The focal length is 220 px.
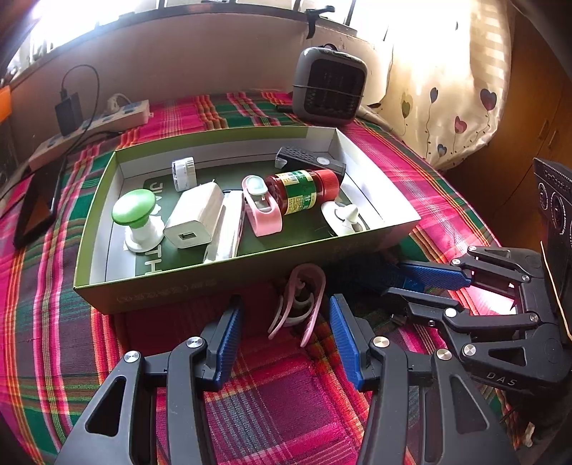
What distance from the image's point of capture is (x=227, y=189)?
0.18m

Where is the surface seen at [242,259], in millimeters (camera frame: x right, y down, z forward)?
(-21, 8, 104)

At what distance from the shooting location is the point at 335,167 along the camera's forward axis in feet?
0.63

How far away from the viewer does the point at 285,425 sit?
0.286 feet

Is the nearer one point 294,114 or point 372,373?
point 372,373

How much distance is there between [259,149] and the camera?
0.21 meters

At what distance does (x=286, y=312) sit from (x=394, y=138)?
42.8cm

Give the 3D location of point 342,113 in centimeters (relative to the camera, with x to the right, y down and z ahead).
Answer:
(9.5, -21.5, 31.3)

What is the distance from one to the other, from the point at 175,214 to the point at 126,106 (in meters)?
0.33

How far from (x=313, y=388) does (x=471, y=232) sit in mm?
289

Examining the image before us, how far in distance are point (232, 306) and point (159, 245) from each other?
0.08m

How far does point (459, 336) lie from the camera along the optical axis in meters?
0.08

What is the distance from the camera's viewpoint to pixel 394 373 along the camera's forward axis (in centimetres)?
5.7

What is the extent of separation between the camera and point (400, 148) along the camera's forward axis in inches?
13.63

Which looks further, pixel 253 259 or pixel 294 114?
pixel 294 114

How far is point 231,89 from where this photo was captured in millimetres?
381

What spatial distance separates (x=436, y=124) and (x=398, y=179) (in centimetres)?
35.7

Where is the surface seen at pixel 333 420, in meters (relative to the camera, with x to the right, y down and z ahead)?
(0.026, 0.098, 0.091)

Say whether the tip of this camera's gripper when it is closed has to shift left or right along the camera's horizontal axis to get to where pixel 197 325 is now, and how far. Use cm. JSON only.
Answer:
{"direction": "left", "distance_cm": 5.1}

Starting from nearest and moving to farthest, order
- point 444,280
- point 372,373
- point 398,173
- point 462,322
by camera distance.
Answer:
point 372,373 < point 462,322 < point 444,280 < point 398,173

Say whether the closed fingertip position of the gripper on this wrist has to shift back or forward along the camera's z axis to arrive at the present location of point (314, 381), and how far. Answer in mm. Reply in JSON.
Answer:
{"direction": "back", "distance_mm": 25}

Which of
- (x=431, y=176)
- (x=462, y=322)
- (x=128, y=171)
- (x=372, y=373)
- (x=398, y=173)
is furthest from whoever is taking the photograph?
(x=431, y=176)

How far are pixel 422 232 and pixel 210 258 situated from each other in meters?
0.20

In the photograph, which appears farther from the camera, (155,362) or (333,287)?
(333,287)

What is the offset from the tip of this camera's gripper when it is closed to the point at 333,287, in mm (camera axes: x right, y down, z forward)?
(32, -5, 14)

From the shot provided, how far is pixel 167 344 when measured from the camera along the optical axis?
0.10 m

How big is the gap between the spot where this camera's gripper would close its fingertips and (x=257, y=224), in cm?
5.2
